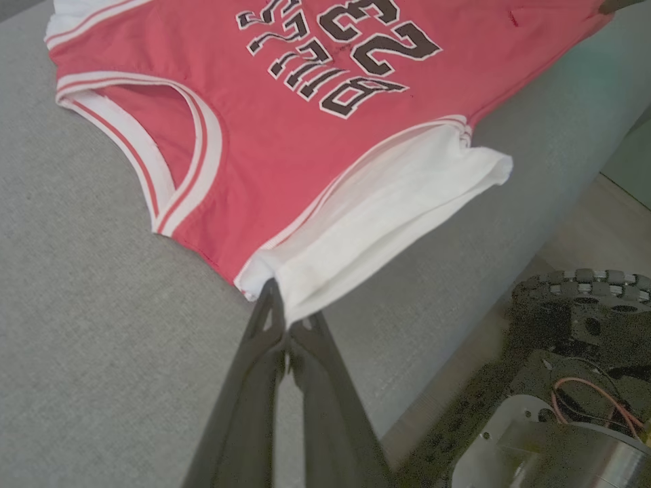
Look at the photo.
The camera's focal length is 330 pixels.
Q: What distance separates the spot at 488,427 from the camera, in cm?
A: 40.7
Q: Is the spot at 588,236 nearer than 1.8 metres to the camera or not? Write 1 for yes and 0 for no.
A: 1
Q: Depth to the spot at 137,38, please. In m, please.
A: 0.259
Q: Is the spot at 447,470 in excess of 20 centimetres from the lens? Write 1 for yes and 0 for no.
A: 1
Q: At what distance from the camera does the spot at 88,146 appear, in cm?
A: 22.2
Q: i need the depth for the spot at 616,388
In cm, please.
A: 44.4
